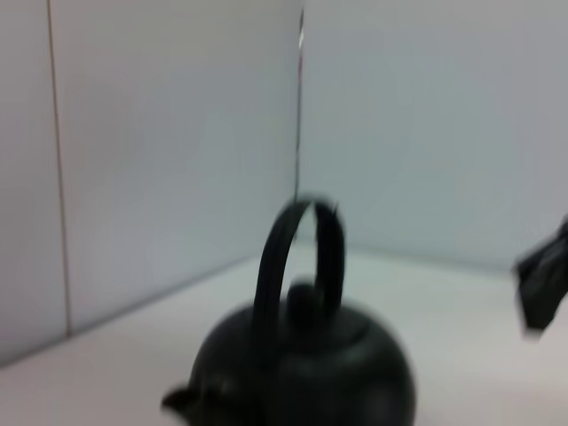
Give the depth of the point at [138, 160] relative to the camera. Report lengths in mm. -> 534 millimeters
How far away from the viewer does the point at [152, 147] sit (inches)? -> 21.5 inches
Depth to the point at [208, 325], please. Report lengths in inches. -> 18.7 inches
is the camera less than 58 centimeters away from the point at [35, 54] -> Yep
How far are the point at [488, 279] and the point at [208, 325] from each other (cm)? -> 29.7 centimeters
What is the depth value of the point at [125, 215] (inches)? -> 20.8 inches
